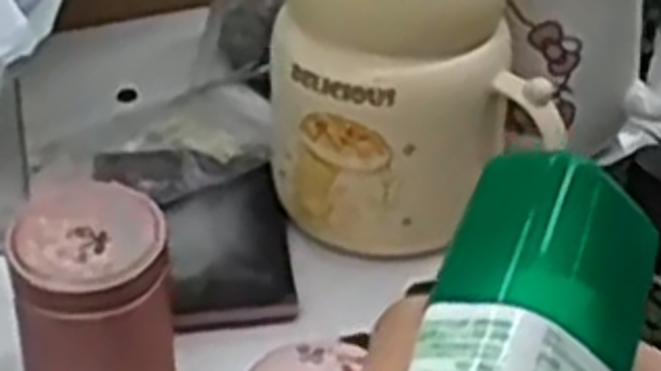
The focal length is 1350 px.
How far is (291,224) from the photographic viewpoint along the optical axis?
20.09 inches

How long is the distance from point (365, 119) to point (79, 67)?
0.178 meters

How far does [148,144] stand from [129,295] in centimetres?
15.7

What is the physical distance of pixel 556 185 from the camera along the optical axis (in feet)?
0.662

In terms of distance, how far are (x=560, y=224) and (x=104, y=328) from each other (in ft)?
0.772

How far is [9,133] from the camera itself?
484 mm

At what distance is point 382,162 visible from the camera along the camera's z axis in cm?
46.9

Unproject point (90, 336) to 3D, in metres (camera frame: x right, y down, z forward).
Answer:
(-0.069, 0.044, 0.411)

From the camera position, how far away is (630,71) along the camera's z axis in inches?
21.30

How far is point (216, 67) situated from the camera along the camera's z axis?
603mm

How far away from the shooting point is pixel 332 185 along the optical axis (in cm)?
48.3

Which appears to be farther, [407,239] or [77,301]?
[407,239]

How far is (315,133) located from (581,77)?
0.382ft

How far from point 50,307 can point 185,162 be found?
0.148 m

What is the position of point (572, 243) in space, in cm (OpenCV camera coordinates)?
(3.6, 0.9, 20.2)

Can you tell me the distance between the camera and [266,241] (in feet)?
1.655

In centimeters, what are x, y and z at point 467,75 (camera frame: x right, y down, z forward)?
(4.7, -3.8, 46.6)

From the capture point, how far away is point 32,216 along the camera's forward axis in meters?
0.412

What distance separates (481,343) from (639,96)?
0.370m
